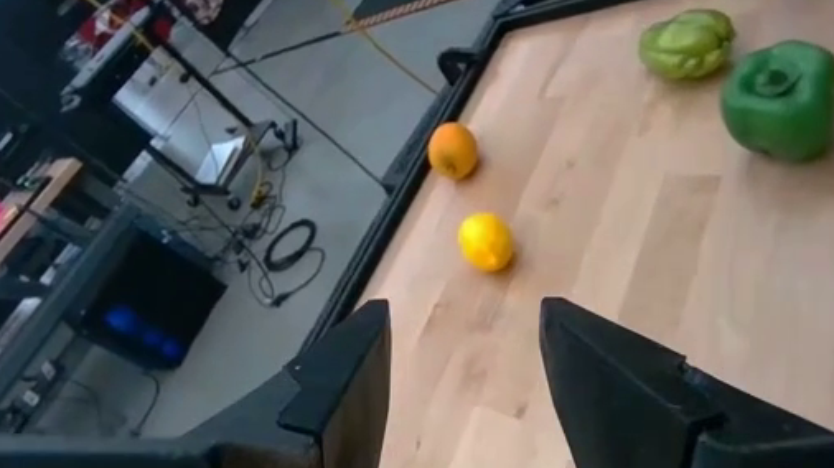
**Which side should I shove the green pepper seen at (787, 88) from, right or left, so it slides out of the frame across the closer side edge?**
left

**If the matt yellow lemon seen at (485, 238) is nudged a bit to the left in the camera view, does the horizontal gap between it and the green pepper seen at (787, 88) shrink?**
no

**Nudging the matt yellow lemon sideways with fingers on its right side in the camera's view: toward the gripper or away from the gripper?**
toward the gripper

